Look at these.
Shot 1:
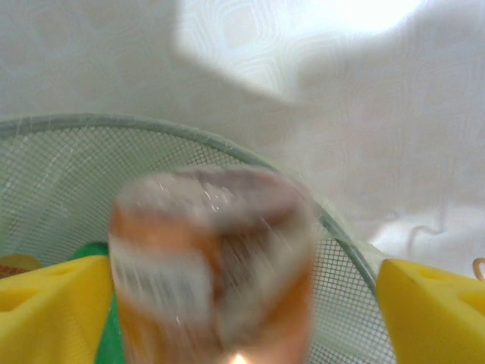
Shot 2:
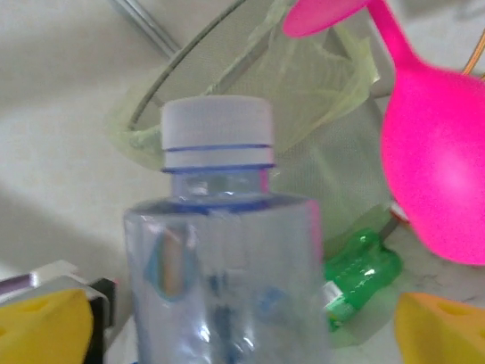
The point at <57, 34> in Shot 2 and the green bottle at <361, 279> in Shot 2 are 0.70 metres apart.
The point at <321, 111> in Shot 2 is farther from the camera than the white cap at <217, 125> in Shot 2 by 0.21 metres.
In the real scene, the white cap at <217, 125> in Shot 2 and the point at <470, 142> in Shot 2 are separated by 0.13 metres, point to point.
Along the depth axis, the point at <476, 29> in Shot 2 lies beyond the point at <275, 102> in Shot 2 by 0.16 metres.
